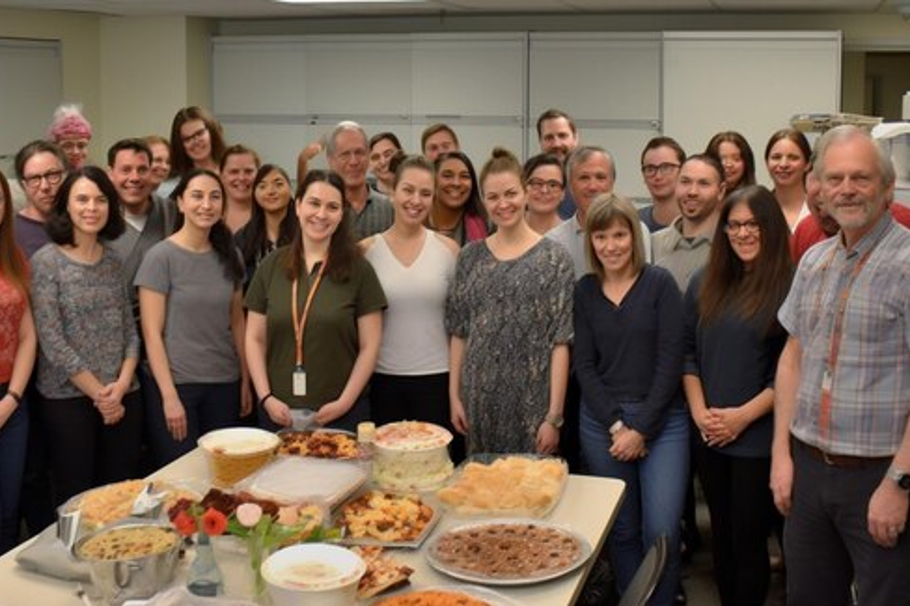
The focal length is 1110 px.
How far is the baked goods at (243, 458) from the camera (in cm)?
301.0
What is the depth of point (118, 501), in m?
2.676
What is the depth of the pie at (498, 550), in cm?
256.6
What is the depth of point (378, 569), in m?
2.420
